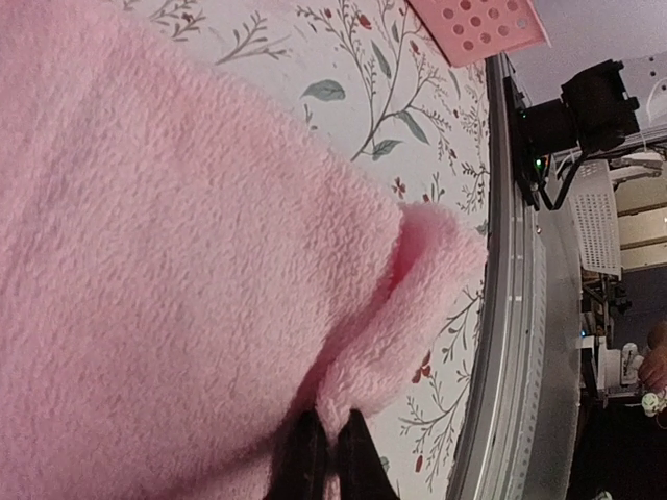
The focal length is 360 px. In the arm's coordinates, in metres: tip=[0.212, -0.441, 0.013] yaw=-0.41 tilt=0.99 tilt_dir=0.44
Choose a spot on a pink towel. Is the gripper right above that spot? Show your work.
Pink towel: pixel (210, 278)
Spot straight below the gripper: (326, 423)
Error right in the image: about -0.039 m
Error up in the image: about 0.040 m
Image right, in the arm's axes = (cos(yaw), sin(yaw)) = (cos(-0.41), sin(-0.41)) = (0.917, -0.399)
Image up, in the arm's axes = (-sin(yaw), cos(yaw)) = (0.399, 0.917)
Move = error right * image right + error up * image up = -0.039 * (0.917, -0.399) + 0.040 * (0.399, 0.917) = (-0.020, 0.052) m
Target = tip + move = (0.212, -0.441) + (-0.020, 0.052) = (0.192, -0.389) m
Distance to move = sqrt((-0.020)^2 + 0.052^2) = 0.056 m
Lined up (within 0.02 m)? 0.056 >= 0.02, so no
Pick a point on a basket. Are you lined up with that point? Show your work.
Basket: pixel (473, 30)
Spot straight below the gripper: (326, 423)
Error right in the image: about 0.128 m
Error up in the image: about 0.238 m
Image right, in the arm's axes = (cos(yaw), sin(yaw)) = (cos(-0.41), sin(-0.41)) = (0.917, -0.399)
Image up, in the arm's axes = (-sin(yaw), cos(yaw)) = (0.399, 0.917)
Move = error right * image right + error up * image up = 0.128 * (0.917, -0.399) + 0.238 * (0.399, 0.917) = (0.212, 0.167) m
Target = tip + move = (0.212, -0.441) + (0.212, 0.167) = (0.424, -0.274) m
Distance to move = sqrt(0.212^2 + 0.167^2) = 0.270 m
Lined up (within 0.02 m)? 0.270 >= 0.02, so no
